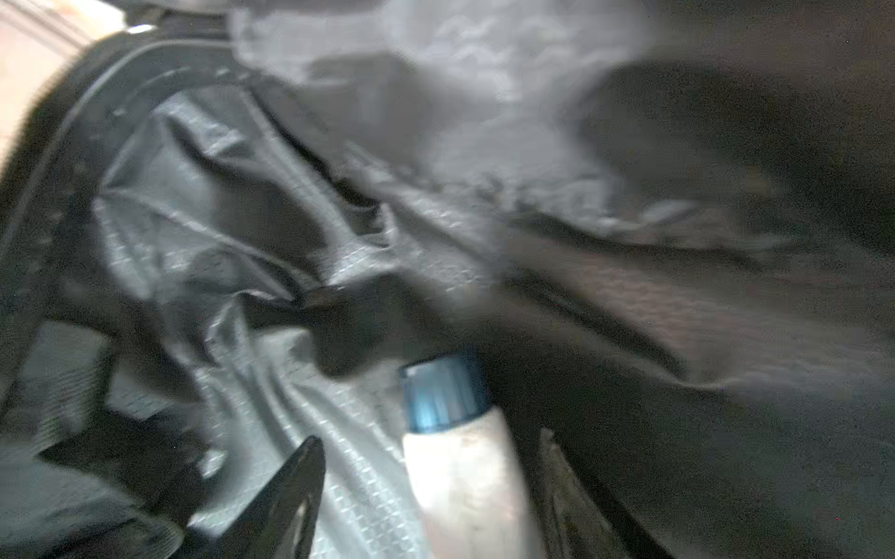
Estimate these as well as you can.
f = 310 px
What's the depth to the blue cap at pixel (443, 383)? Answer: 0.095m
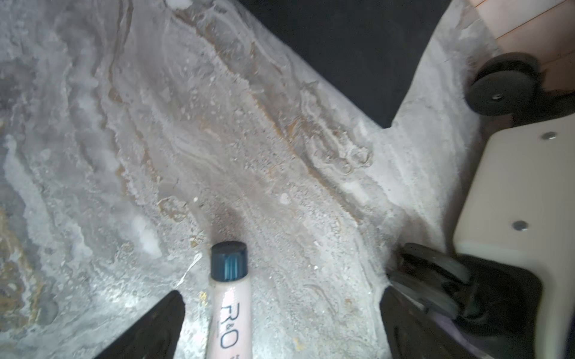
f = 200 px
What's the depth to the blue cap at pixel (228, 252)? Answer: 0.141m
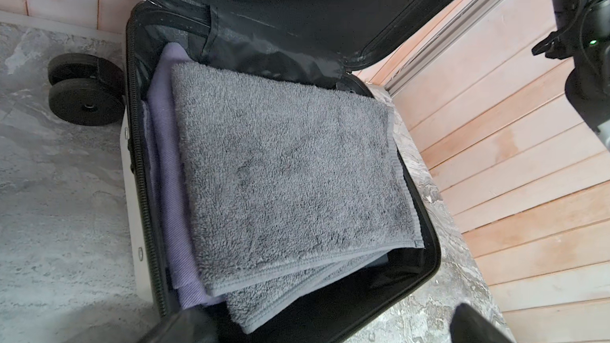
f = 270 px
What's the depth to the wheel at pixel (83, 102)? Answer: 0.254m
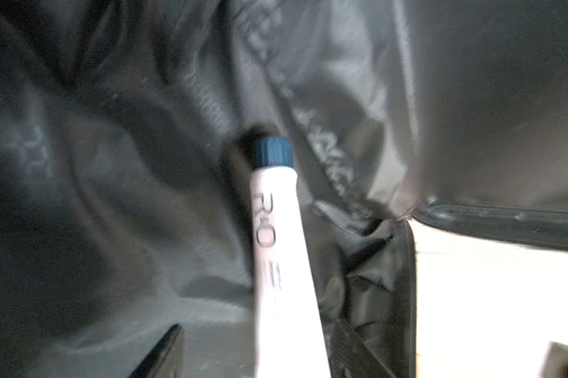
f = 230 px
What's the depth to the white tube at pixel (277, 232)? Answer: 0.132m
